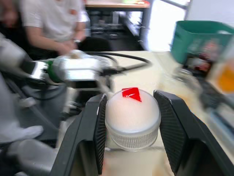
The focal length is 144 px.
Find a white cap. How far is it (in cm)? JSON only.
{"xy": [132, 117], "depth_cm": 8.2}
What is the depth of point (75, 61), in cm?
19.8
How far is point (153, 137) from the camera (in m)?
0.085
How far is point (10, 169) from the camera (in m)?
0.393
